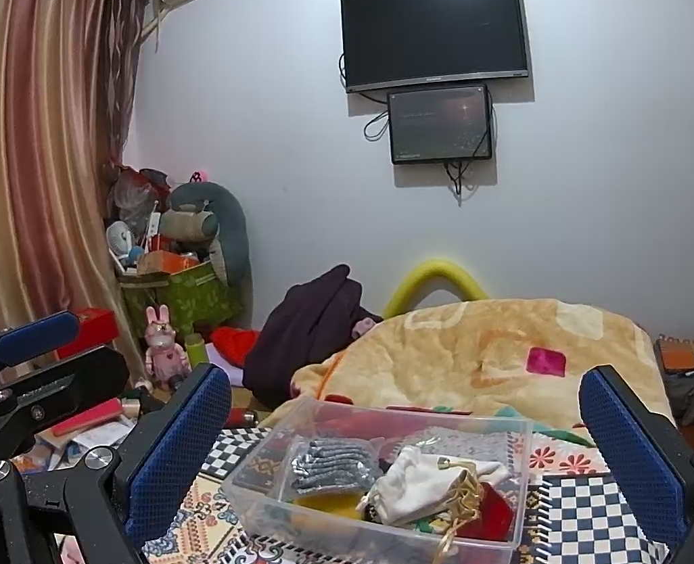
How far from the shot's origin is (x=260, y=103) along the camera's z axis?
5.891ft

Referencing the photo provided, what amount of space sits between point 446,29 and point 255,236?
1268 mm

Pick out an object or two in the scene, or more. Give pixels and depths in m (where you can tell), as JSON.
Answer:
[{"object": "clear plastic bin", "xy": [520, 483]}, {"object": "white drawstring pouch", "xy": [415, 489], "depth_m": 0.323}]

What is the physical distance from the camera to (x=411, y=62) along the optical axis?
1443mm

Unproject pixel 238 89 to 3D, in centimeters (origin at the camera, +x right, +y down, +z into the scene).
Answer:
(-54.6, -90.6, 181.5)

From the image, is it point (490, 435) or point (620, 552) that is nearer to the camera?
point (620, 552)

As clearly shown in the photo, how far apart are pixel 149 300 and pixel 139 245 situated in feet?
1.07

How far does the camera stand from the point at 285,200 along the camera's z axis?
1881mm

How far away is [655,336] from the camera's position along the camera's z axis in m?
1.44

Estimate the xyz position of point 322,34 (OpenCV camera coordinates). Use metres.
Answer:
(-0.135, -1.073, 1.599)

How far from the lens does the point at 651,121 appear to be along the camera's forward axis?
1215mm

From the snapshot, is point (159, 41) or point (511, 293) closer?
point (511, 293)

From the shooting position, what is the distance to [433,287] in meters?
1.74

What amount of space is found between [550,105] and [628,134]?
338 mm

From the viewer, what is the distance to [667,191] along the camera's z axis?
1267 millimetres

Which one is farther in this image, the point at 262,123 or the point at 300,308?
the point at 262,123

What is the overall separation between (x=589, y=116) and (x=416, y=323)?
109.4cm

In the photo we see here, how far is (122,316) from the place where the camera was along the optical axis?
5.777 ft
